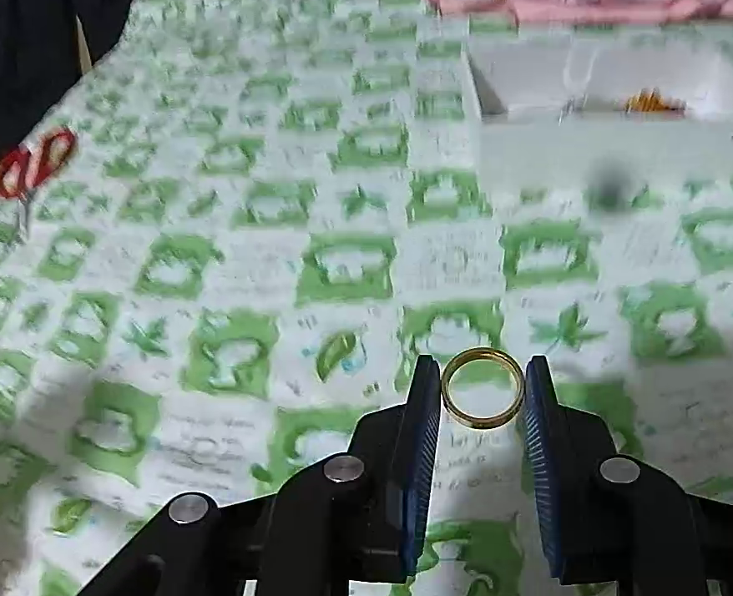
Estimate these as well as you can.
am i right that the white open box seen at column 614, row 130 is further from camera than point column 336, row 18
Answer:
No
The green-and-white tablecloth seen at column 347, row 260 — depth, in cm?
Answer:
24.4
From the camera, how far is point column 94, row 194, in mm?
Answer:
323
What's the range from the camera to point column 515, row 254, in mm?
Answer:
230
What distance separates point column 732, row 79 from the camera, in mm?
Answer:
253
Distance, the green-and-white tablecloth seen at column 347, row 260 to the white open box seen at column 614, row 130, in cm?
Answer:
14.7
